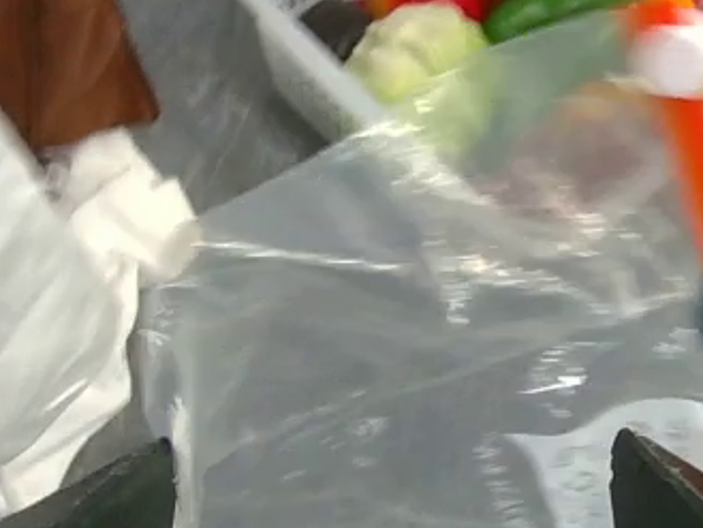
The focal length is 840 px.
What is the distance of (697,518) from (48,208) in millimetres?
178

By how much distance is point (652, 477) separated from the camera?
4.85 inches

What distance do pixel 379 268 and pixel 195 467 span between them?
0.15m

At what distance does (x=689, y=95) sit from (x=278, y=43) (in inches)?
11.75

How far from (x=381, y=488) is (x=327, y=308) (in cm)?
10.5

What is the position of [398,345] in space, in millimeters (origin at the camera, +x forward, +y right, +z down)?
(475, 27, 47)

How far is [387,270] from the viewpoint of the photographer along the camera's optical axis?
1.560ft

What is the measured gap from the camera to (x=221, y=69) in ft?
1.85

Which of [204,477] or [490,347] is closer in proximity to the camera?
[204,477]

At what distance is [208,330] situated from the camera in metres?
0.47

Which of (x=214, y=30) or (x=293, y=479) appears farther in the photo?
(x=214, y=30)

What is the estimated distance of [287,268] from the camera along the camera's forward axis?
18.83 inches

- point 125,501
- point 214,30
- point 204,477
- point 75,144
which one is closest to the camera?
point 125,501

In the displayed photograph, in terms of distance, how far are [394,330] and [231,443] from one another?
4.36 inches

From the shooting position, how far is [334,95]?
0.43m

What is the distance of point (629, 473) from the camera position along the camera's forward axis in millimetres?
134

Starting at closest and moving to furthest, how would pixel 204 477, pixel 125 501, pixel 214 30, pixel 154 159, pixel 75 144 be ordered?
pixel 125 501
pixel 204 477
pixel 75 144
pixel 154 159
pixel 214 30

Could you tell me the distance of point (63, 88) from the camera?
1.276ft

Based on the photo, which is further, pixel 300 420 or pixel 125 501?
pixel 300 420

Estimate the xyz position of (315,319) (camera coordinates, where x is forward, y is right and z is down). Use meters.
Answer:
(0.474, -0.020, 0.032)

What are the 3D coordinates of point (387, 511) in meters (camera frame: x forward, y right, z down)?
(0.436, 0.019, 0.132)

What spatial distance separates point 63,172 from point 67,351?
23.2 cm

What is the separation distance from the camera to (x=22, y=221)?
0.21 m
